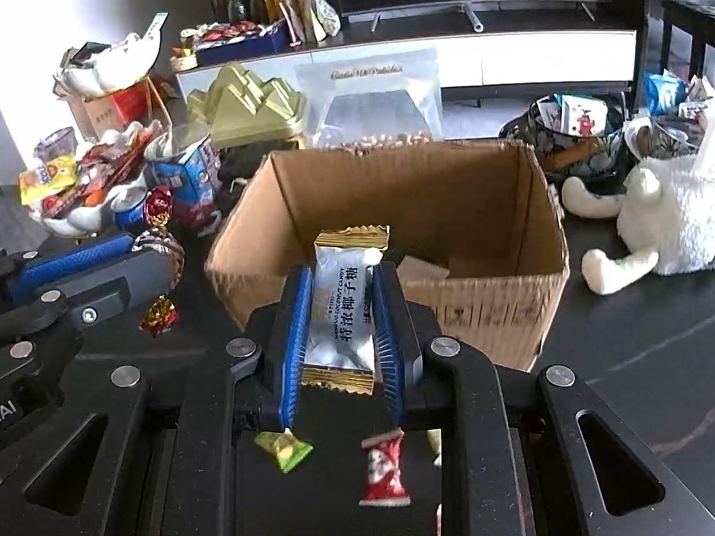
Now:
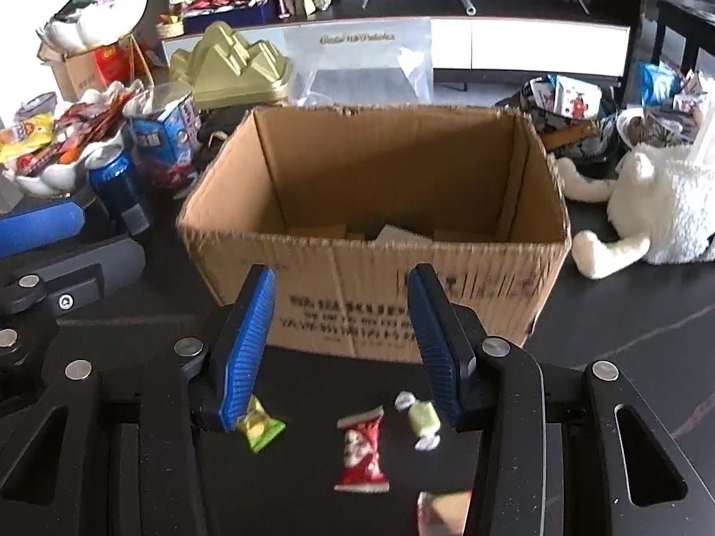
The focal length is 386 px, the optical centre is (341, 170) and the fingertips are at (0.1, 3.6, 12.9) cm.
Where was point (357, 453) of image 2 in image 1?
[380, 470]
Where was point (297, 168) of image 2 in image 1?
[315, 205]
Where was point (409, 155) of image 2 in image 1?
[421, 189]
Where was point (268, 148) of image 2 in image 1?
[287, 189]
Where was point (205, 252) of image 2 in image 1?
[233, 294]
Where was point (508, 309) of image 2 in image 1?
[515, 334]
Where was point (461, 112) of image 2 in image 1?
[467, 146]
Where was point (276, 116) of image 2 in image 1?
[293, 159]
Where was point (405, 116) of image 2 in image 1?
[415, 153]
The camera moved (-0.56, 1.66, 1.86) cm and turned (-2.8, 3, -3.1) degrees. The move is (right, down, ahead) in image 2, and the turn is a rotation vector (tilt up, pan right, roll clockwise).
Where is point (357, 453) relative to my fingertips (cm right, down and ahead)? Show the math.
In image 1: (380, 470)
Lens distortion: too large to triangulate
Depth ≈ 20.7 cm
Right of the camera ≈ 1.1 cm
Down from the camera ≈ 19.0 cm
Offset = (right, down, depth) - fingertips = (1.1, 19.0, 20.7) - (0.1, 3.6, 12.9) = (1.0, 15.4, 7.8) cm
Is that point where the fingertips would close? no
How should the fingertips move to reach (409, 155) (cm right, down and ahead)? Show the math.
In image 1: (421, 189)
Lens distortion: small
Without the rotation = (421, 189) rotated by (2.8, -3, 3.1) degrees = (399, 174)
Parallax in y = 174 - 155 = 19 px
Pixels from centre = 174 - 170 = 4 px
Depth = (focal length * move down - pixels from centre * move ahead) / parallax = (386 * 1.66 - 4 * 1.86) / 19 = (640.76 - 7.44) / 19 = 633.32 / 19 = 33.3 cm
Right of the camera = (x - centre x) * depth / focal length = (409 - 341) * 33.3 / 386 = 5.9 cm
Down from the camera = (y - centre y) * depth / focal length = (155 - 170) * 33.3 / 386 = -1.3 cm
Offset = (right, down, depth) - fingertips = (5.9, -1.3, 33.3) - (0.1, 3.6, 12.9) = (5.8, -4.9, 20.4) cm
Is that point where the fingertips would close? no
